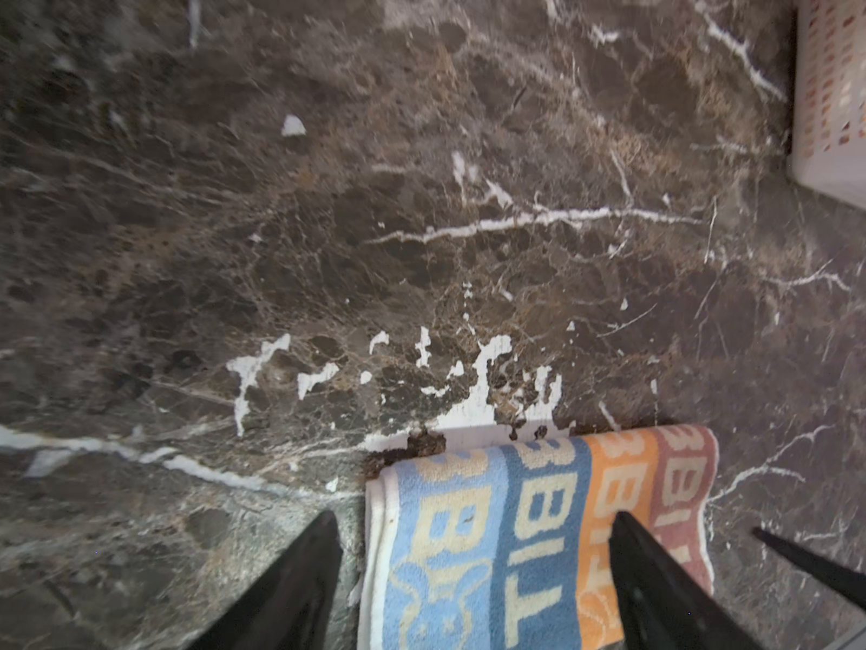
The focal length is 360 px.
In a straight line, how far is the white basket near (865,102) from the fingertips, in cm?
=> 44.6 cm
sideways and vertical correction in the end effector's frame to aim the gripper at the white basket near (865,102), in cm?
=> 33.1 cm right / 10.6 cm up
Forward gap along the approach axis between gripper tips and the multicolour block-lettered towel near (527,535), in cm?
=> 7.6 cm
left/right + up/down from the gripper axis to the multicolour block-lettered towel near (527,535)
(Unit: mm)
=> 35 mm right / 110 mm down
